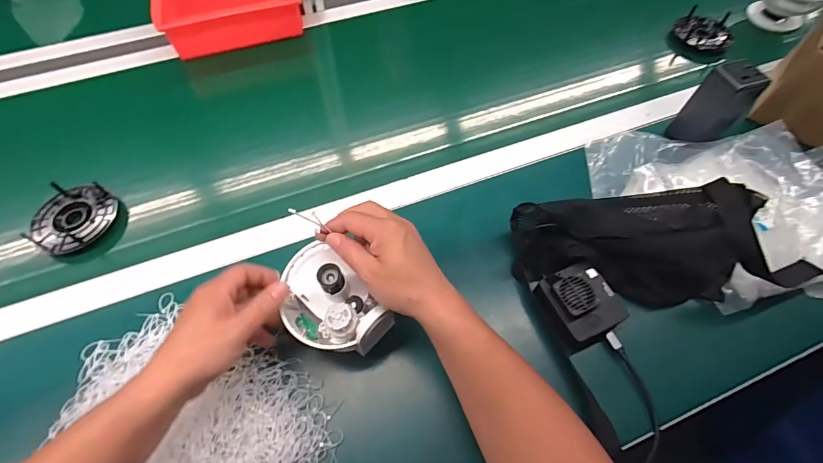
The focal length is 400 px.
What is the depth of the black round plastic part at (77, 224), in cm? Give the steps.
Edge pixels: (95, 181), (52, 256)
Physical size ≈ 11.5 cm
Apparent size = √((95 - 52)² + (256 - 181)²) = 86 px
Depth = focal length × physical size / apparent size = 400 × 11.5 / 86 = 53.5 cm
